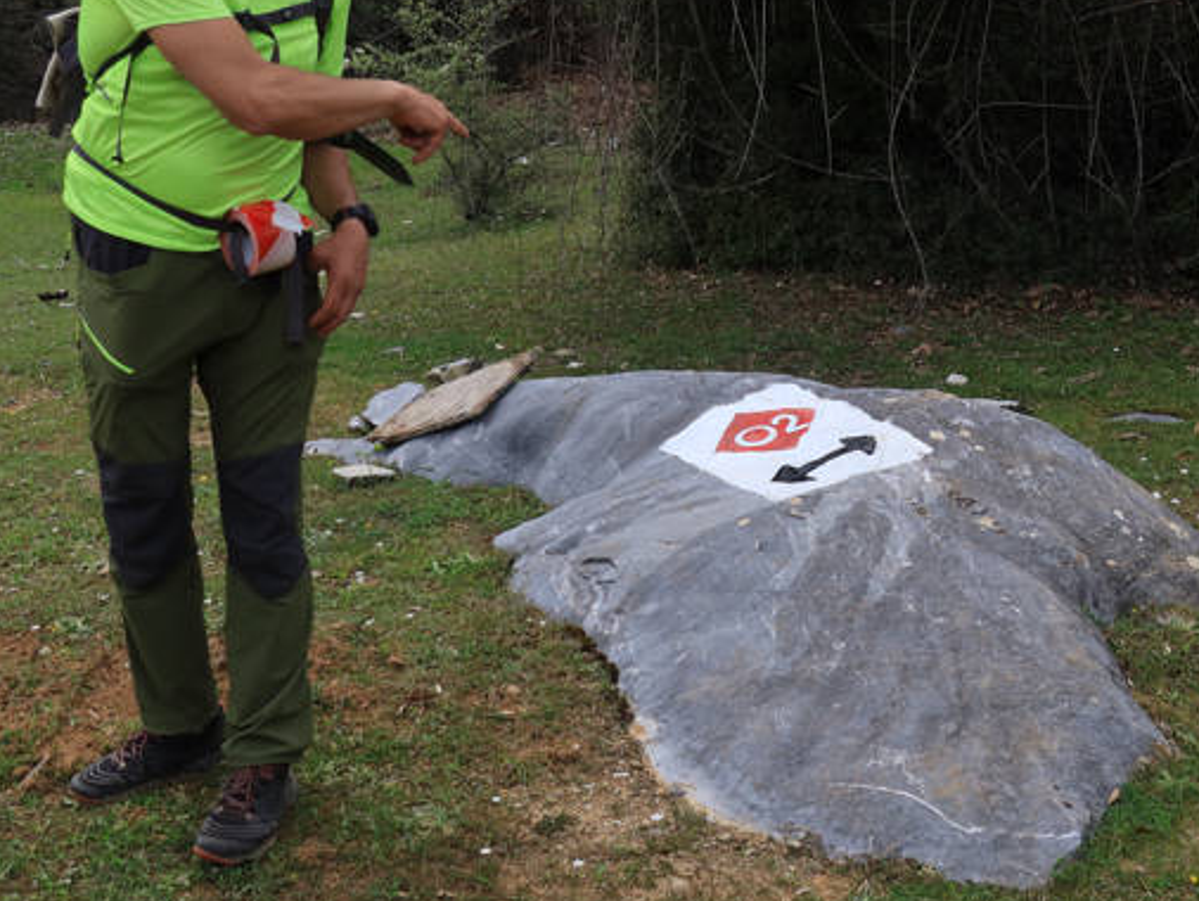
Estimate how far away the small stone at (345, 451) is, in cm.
667.6
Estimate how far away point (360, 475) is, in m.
6.19
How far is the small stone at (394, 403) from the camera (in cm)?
732.2
